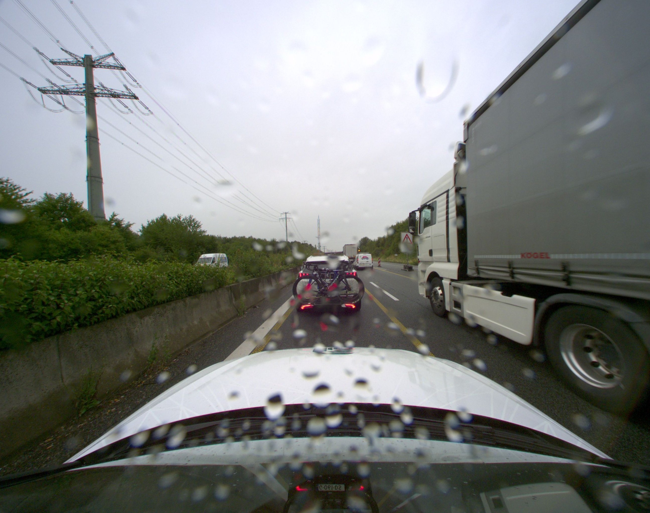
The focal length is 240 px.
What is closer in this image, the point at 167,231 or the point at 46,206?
the point at 46,206

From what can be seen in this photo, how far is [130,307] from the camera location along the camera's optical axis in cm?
314

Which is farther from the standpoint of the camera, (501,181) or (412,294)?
(412,294)

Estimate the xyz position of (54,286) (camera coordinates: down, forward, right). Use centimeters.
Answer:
(32, 247, -279)

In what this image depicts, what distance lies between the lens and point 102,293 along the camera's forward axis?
2954 millimetres

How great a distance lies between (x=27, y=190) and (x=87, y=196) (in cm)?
6220

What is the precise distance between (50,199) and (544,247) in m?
46.6

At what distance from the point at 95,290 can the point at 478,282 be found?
19.6 feet

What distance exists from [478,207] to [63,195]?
44.5m

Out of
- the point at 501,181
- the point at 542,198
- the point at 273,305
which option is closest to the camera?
the point at 542,198

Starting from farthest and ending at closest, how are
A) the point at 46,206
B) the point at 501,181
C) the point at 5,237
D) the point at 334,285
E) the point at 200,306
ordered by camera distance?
the point at 46,206, the point at 5,237, the point at 334,285, the point at 200,306, the point at 501,181

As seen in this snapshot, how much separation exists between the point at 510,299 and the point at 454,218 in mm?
2044

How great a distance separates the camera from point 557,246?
8.95ft

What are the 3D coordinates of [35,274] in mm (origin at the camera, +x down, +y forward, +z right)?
(198, 2450, -2964)

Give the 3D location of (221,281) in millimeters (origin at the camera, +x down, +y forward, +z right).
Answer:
(628, 5911, -2624)

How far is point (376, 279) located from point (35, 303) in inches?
586

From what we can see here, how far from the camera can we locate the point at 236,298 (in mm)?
6695

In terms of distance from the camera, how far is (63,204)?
98.2 feet

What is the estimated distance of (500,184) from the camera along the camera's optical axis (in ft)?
12.0

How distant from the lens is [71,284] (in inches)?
105

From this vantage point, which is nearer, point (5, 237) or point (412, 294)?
point (412, 294)

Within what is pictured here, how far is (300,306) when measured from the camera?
548cm

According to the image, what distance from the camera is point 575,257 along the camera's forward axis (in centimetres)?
251
